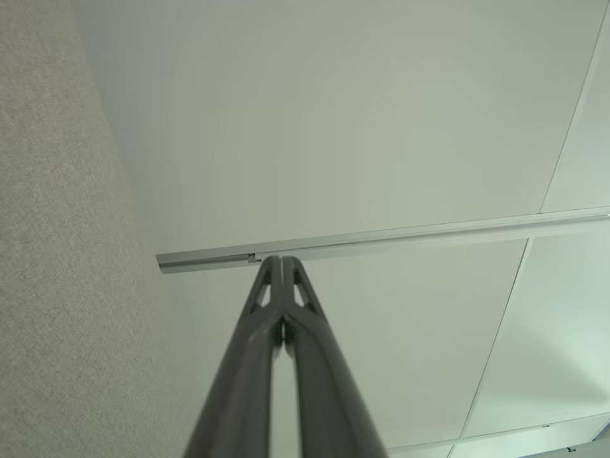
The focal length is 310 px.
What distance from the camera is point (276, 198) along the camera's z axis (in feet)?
2.423

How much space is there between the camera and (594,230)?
91.5 centimetres

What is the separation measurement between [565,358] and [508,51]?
1216mm

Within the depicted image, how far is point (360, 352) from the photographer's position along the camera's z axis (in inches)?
40.74

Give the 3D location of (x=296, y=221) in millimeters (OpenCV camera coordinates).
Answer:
(-21, -18, 776)

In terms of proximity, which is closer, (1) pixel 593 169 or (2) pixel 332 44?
(2) pixel 332 44

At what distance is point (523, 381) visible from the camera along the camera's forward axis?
3.897 feet

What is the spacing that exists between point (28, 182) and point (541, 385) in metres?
1.658

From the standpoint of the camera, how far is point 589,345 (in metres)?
1.202

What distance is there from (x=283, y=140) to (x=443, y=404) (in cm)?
116.2

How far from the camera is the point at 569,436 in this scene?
1404 mm

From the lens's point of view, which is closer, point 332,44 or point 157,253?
point 332,44

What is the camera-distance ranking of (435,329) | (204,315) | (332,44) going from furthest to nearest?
(435,329), (204,315), (332,44)

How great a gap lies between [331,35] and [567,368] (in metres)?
1.496

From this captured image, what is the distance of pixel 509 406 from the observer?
4.052 feet

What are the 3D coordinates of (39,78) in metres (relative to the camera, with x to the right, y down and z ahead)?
(-0.208, -0.119, 0.230)

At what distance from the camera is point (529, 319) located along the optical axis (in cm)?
107.3

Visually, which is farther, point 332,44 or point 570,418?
point 570,418

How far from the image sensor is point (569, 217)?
2.813 ft

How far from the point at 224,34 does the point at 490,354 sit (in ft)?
4.259

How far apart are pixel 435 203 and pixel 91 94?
0.736m

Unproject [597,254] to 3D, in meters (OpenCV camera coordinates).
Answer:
(0.904, 0.080, 0.967)

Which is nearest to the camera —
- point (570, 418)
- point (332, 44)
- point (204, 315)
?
point (332, 44)
